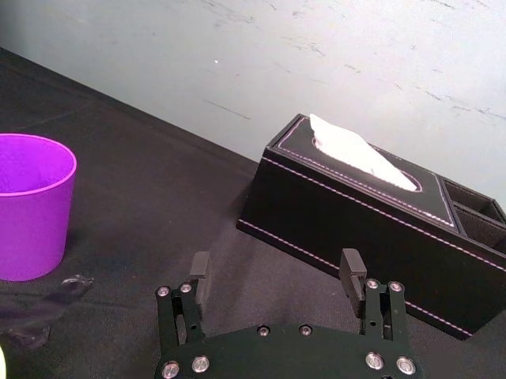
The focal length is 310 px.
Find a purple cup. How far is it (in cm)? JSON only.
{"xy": [37, 166], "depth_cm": 21.2}
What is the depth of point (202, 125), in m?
0.74
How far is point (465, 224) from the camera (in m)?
0.30
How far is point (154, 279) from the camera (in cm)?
23.7
